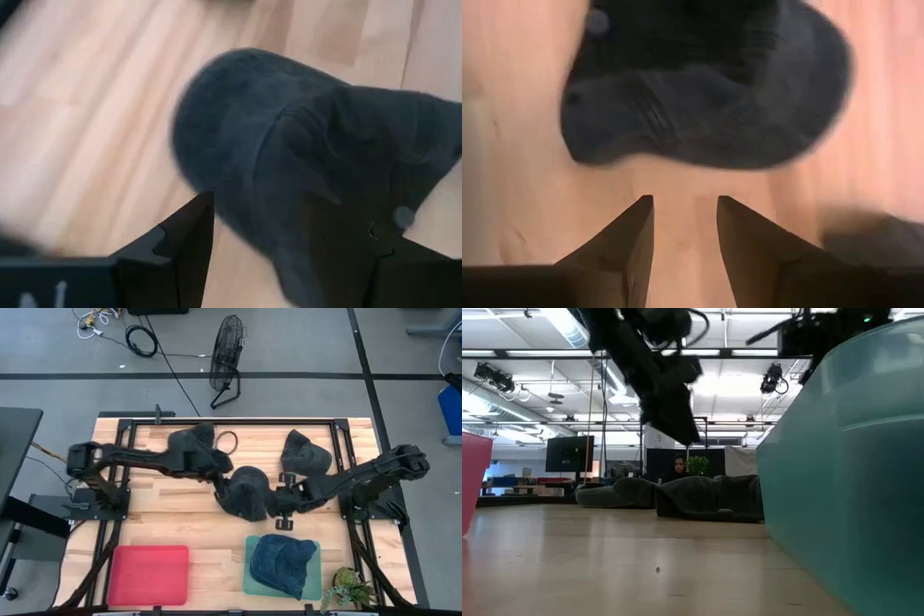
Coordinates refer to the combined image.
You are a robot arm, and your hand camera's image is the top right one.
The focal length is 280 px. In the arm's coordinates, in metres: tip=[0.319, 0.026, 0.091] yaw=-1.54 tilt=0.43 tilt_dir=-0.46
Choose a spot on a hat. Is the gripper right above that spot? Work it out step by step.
Hat: pixel (708, 96)
Going straight down, the gripper lands at: (647, 186)
Error right in the picture ≈ 0.031 m
Error up in the picture ≈ 0.058 m
Picture right, in the arm's axes = (cos(yaw), sin(yaw)) = (cos(-1.54), sin(-1.54)) = (0.031, -1.000)
Picture up, in the arm's axes = (-sin(yaw), cos(yaw)) = (1.000, 0.031)
Move = error right × picture right + error up × picture up = 0.031 × (0.031, -1.000) + 0.058 × (1.000, 0.031) = (0.059, -0.029) m
Target = tip + move = (0.319, 0.026) + (0.059, -0.029) = (0.378, -0.003) m
Length of the move = √(0.059² + (-0.029)²) = 0.066 m
Lined up (within 0.02 m)? 0.066 ≥ 0.02, so no
